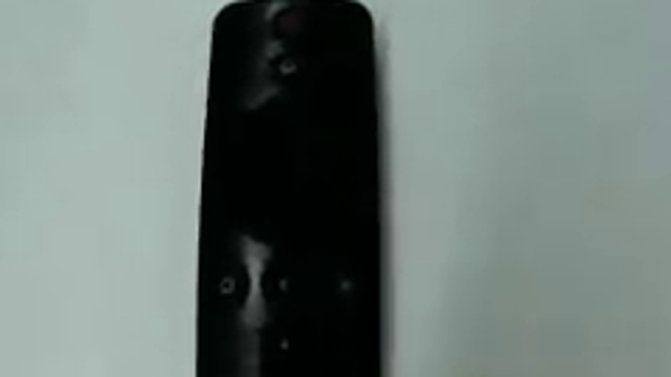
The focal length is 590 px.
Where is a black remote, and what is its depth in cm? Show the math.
Position in the image: (289, 180)
Endpoints: (199, 337), (378, 337)
Apparent span = 378 − 199 = 179 px
Physical span ≈ 3.4 cm
Distance from the camera = focal length × physical span ÷ apparent span = 590 × 3.4 ÷ 179 = 11.2 cm
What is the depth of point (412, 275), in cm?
13.0
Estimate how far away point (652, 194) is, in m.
0.129
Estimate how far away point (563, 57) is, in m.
0.135
